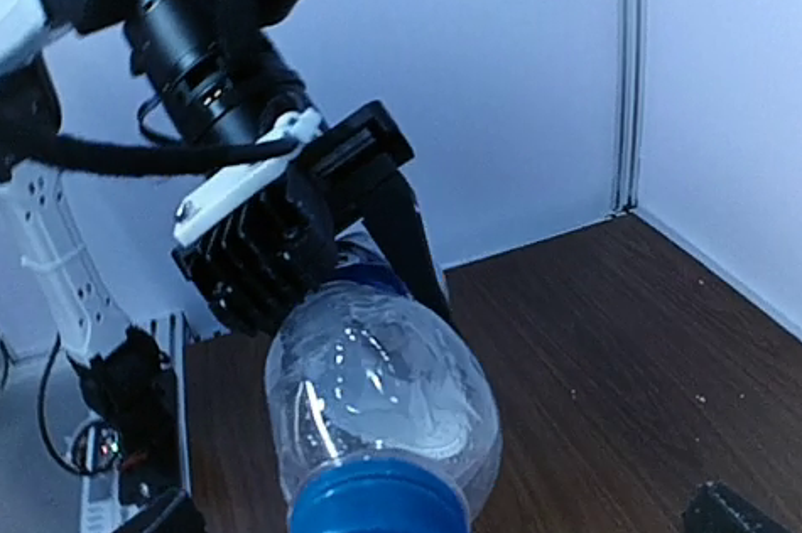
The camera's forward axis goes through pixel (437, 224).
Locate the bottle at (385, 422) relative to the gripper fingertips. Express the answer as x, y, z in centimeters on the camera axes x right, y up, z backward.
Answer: (-1.2, 1.6, -1.4)
